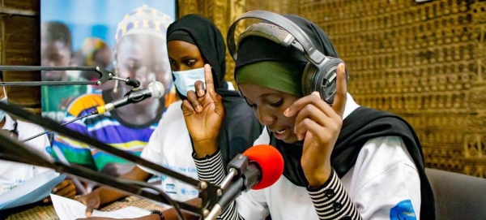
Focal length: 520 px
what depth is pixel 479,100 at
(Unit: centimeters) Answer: 126.2 cm.
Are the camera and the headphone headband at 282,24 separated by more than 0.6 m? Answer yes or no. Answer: Yes.
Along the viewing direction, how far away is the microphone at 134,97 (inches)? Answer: 34.9 in.
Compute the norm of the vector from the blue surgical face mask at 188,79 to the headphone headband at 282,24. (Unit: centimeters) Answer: 52.8 cm.
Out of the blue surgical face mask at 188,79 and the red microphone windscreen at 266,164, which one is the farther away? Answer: The blue surgical face mask.
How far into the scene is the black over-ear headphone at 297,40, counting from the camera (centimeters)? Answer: 83.8 cm.
